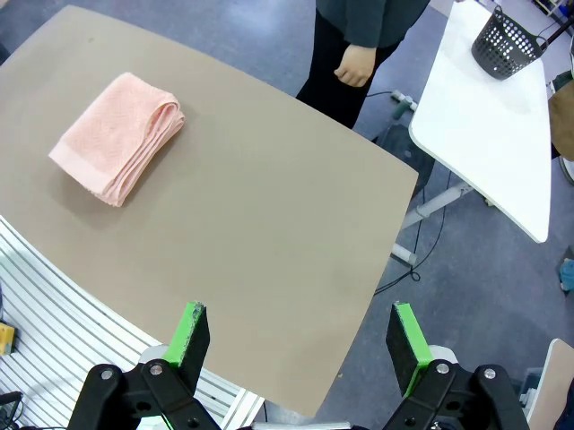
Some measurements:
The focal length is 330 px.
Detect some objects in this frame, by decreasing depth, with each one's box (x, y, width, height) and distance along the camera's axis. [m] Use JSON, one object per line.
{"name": "white table", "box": [403, 0, 148, 243], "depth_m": 0.869}
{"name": "black plastic basket", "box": [472, 5, 74, 75], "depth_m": 0.826}
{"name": "white table", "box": [0, 217, 264, 213], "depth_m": 0.611}
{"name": "pink folded towel", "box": [49, 73, 136, 134], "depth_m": 0.546}

